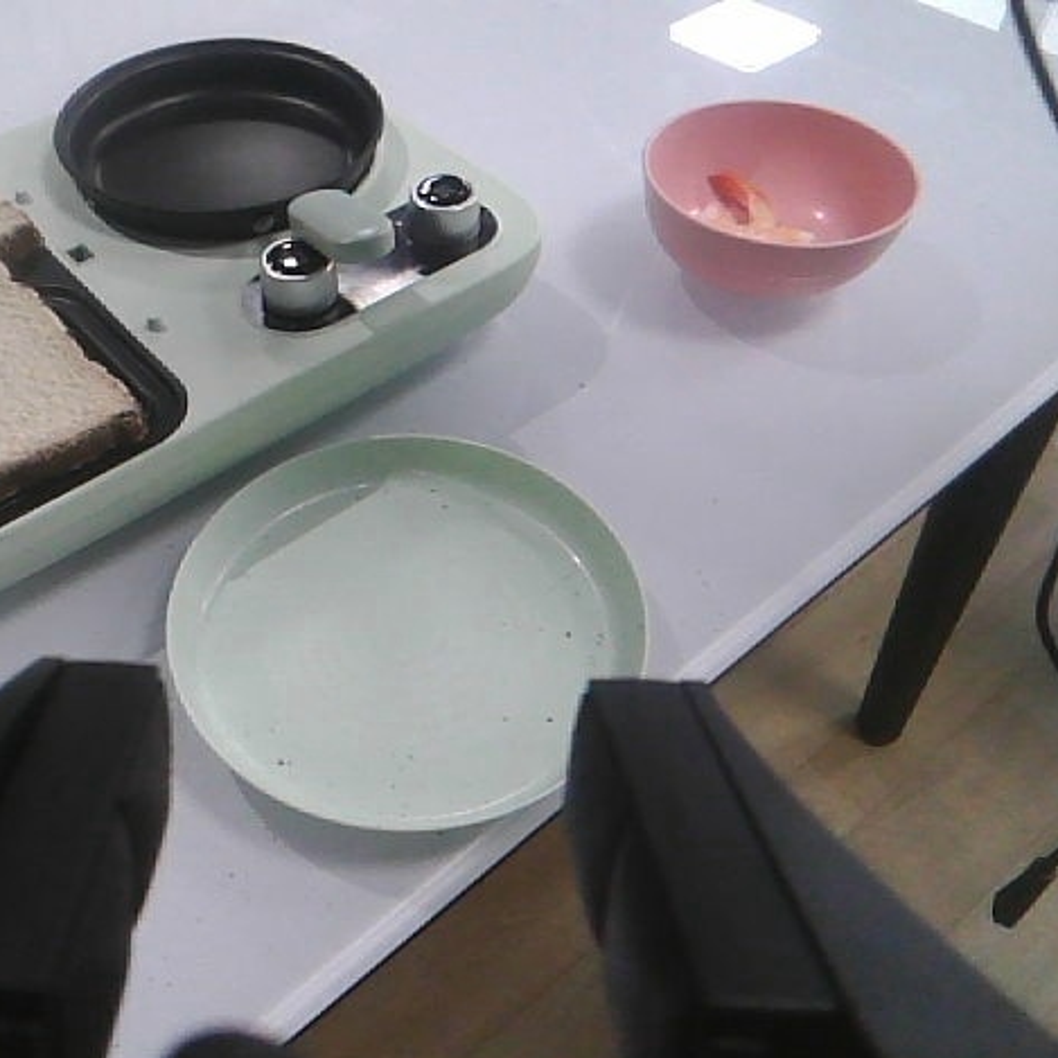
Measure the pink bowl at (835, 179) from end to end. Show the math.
Actual span: about 13.2 cm
Opposite edges: (646, 198), (917, 198)
Apparent span = 917 - 646 = 271 px
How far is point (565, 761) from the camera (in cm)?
40.0
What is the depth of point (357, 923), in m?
0.371
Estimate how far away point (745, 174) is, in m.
0.618
